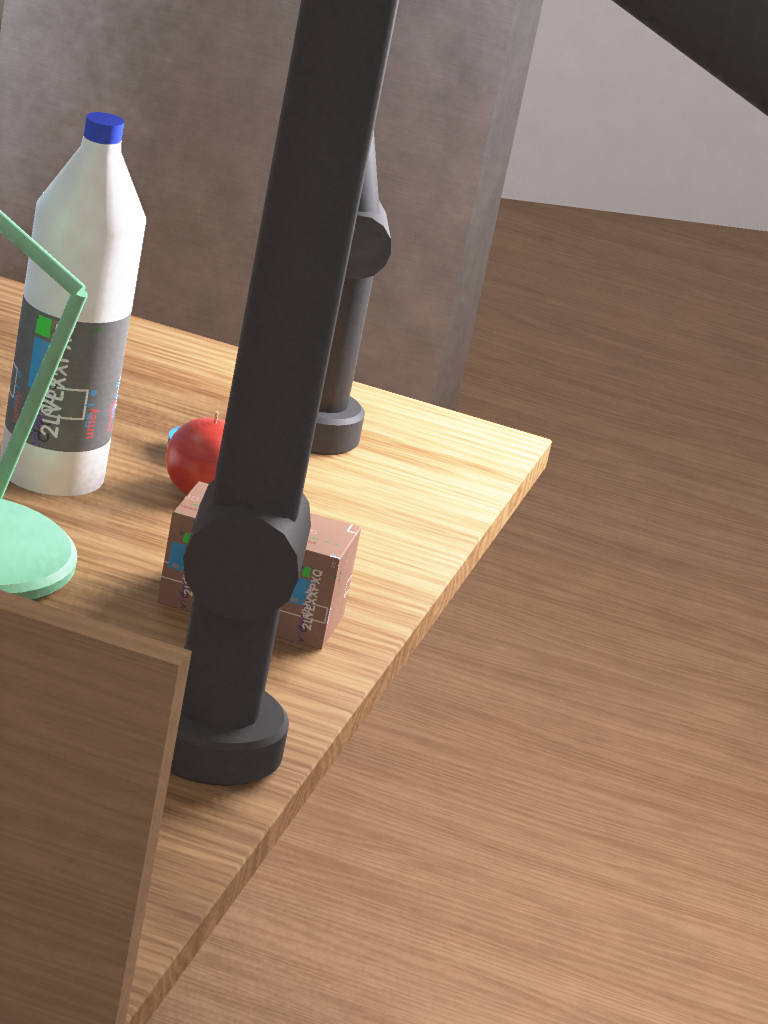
By my estimate, pixel (727, 816) is 3.42 meters from the camera.
By my estimate, pixel (427, 923) is 3.11 meters from the camera.
By my estimate, the bottle at (87, 375) is 2.42 meters from the camera.
By my estimate, pixel (56, 315) is 2.40 meters from the camera.
By my estimate, pixel (98, 256) is 2.37 meters from the camera.
